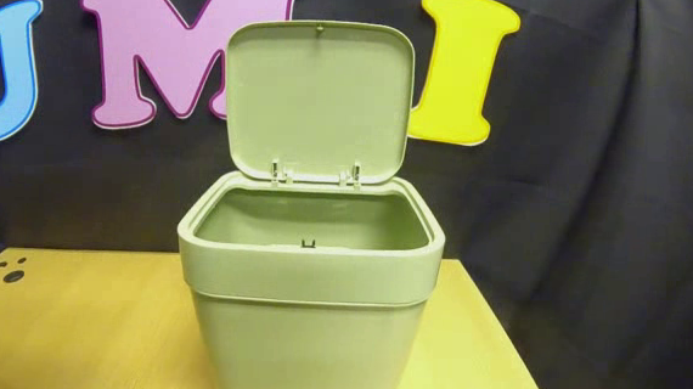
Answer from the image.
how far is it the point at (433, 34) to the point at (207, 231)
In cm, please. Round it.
46
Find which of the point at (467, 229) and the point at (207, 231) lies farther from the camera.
point at (467, 229)
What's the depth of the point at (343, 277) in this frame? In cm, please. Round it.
25
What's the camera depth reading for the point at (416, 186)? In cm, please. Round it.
68
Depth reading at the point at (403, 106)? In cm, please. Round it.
40
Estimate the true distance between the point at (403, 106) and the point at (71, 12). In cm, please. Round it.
54
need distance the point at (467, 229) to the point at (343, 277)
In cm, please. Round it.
54
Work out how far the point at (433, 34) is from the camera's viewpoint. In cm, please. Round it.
54
